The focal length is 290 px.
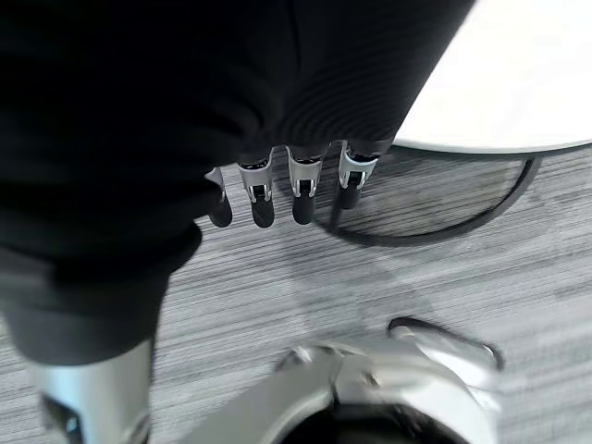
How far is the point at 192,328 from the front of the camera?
57.2cm

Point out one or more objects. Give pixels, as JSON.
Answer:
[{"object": "white round table", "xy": [518, 75]}]

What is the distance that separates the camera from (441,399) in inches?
7.67

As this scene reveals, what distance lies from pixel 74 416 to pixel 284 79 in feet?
0.283

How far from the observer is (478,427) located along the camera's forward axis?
0.650 ft

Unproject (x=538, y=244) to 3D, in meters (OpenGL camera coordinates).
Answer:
(0.506, -0.017, -0.576)

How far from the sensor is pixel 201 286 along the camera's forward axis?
22.95 inches

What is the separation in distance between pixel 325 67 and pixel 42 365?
0.281ft

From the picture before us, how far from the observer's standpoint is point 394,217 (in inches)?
23.10

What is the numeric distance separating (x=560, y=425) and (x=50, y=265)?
2.676ft

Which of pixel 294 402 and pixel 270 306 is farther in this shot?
pixel 270 306

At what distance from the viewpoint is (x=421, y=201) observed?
59.1 centimetres

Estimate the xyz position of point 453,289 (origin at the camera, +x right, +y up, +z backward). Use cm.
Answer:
(33.1, -10.2, -56.6)

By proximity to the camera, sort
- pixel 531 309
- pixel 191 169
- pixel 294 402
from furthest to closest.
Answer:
pixel 531 309 > pixel 294 402 > pixel 191 169

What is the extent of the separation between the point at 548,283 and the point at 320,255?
1.450ft

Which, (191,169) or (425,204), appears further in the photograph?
(425,204)

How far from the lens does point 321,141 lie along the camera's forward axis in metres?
0.088

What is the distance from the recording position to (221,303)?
0.576 meters
